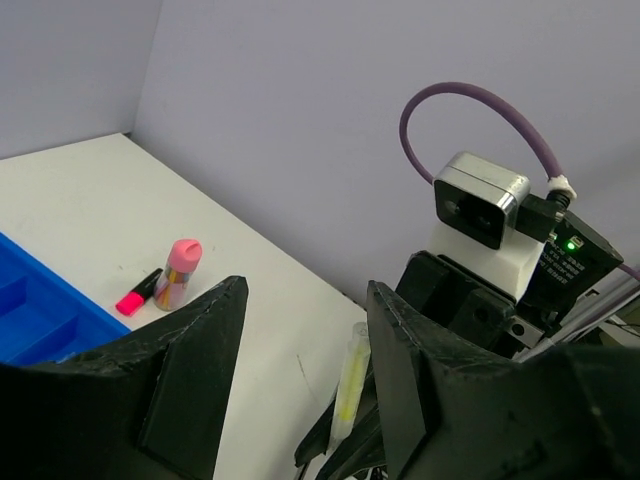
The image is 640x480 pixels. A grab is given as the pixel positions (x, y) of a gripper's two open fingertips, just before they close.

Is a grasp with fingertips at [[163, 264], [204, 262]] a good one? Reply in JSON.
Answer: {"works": true}

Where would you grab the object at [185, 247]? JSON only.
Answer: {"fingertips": [[162, 253], [204, 268]]}

